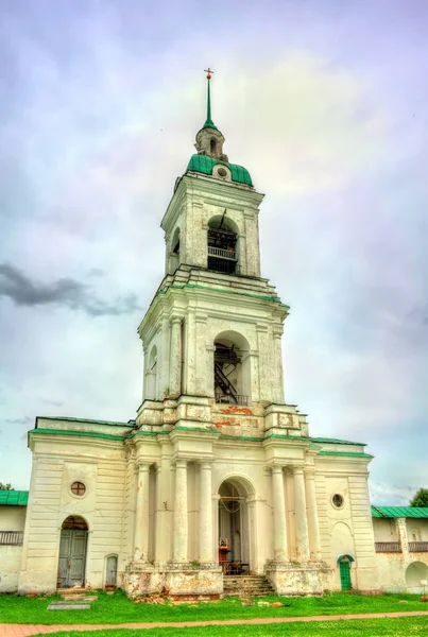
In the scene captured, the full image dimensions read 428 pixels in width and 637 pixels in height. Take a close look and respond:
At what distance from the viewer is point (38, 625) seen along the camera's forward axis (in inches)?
582

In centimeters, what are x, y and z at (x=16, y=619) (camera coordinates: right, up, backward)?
(-570, -868, -1575)

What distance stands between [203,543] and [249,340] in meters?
10.1

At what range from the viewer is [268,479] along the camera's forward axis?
24.9 meters

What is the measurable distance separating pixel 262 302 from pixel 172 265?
22.5 feet

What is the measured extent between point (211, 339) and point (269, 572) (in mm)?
10742

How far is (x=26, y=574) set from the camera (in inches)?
866

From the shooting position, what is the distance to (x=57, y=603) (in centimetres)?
1870

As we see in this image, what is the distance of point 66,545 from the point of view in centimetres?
2422

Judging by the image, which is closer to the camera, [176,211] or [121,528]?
[121,528]

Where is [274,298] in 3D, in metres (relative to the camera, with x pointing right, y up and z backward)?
(3.21, 1.04, -28.95)

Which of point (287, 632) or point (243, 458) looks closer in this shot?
point (287, 632)

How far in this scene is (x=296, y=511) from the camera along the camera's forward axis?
952 inches

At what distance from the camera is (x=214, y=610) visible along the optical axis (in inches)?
723

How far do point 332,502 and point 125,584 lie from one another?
11.1 metres

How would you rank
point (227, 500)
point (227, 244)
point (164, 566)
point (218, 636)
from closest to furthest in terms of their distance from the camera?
point (218, 636) → point (164, 566) → point (227, 500) → point (227, 244)

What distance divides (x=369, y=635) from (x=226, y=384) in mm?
16313

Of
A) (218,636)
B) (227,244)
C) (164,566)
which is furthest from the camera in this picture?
(227,244)

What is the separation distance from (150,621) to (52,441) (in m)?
10.2

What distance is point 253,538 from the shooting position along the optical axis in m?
24.0

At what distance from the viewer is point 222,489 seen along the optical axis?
26.4m

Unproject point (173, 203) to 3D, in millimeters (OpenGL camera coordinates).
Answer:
(-2380, 6797, -32219)
